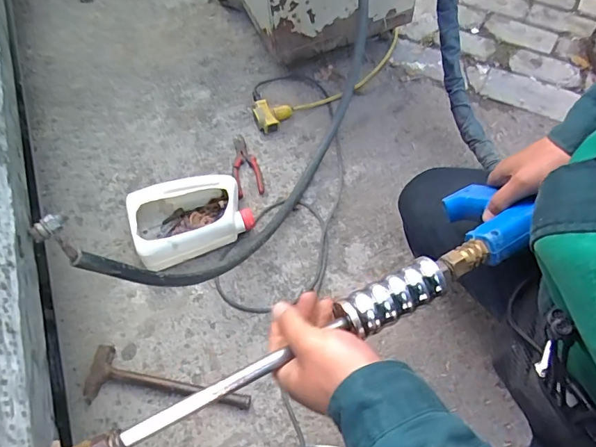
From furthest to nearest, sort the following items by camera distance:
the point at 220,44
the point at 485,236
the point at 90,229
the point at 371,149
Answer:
the point at 220,44, the point at 371,149, the point at 90,229, the point at 485,236

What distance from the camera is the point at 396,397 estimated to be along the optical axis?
0.981 feet

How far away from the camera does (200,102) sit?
1134mm

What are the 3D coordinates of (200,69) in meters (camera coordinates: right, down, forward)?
(-0.258, -0.407, 1.180)

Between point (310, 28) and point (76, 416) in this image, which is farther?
point (310, 28)

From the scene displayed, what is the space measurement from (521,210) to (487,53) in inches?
35.20

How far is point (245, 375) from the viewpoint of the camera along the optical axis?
360mm

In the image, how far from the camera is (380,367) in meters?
0.318

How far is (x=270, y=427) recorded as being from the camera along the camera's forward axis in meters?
0.748

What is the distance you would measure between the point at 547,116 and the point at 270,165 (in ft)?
2.214

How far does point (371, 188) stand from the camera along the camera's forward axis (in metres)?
1.001

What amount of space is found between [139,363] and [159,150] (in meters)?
0.504

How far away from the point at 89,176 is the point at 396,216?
0.707m

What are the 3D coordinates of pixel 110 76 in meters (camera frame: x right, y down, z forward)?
(-0.496, -0.388, 1.178)

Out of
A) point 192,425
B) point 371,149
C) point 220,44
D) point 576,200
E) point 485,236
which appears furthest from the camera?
point 220,44

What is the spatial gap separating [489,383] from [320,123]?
26.51 inches

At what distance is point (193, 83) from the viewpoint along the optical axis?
1.170m

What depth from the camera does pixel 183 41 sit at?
123.3 centimetres

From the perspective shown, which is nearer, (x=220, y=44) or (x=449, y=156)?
(x=449, y=156)

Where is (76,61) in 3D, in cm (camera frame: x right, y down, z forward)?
(-60.1, -44.1, 121.3)

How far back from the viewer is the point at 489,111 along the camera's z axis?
1105mm

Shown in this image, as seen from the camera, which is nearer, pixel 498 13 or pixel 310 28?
pixel 310 28

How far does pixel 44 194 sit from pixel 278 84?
615 mm
